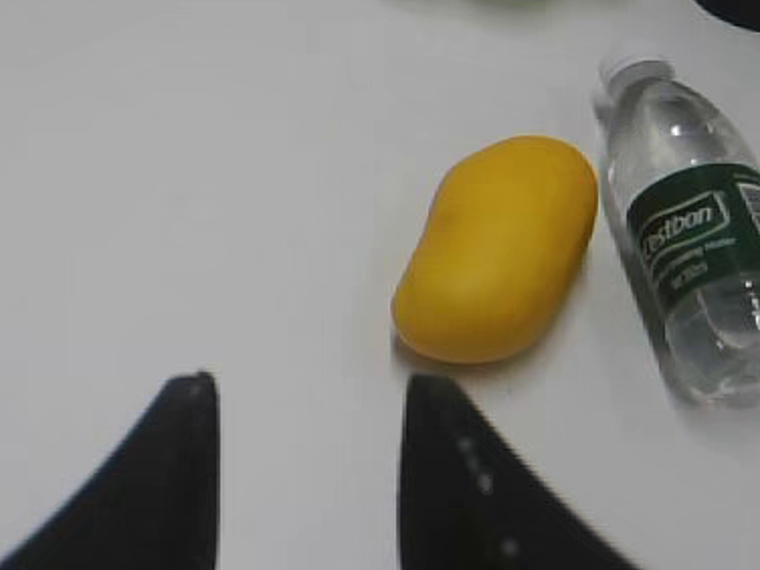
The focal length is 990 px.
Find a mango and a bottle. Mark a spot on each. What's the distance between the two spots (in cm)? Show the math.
Mango: pixel (492, 271), depth ≈ 37.8 cm
Bottle: pixel (752, 338), depth ≈ 36.6 cm
Difference across the image ≈ 9.5 cm
Depth difference = 37.8 - 36.6 = 1.2 cm
Total distance = sqrt(difference across the image^2 + depth difference^2) = sqrt(9.5^2 + 1.2^2) = 9.6 cm
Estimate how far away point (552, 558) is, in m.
0.079
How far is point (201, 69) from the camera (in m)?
0.509
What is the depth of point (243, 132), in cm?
48.1
